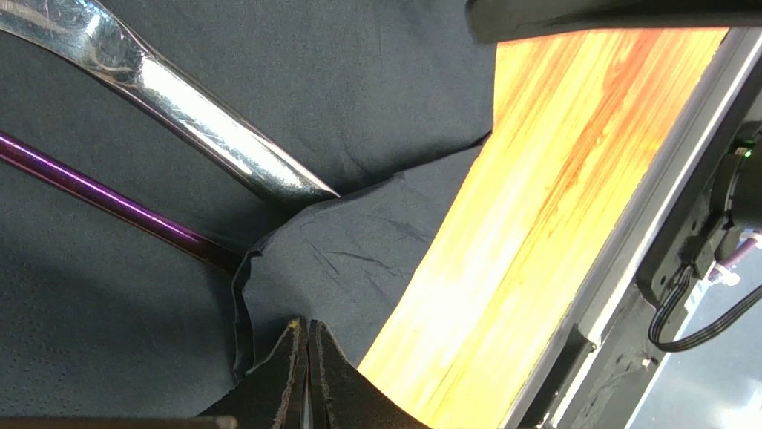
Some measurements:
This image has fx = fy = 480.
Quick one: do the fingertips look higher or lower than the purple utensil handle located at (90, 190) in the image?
lower
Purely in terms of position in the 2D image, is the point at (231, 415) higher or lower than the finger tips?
lower
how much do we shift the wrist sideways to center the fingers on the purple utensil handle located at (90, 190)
2.0in left
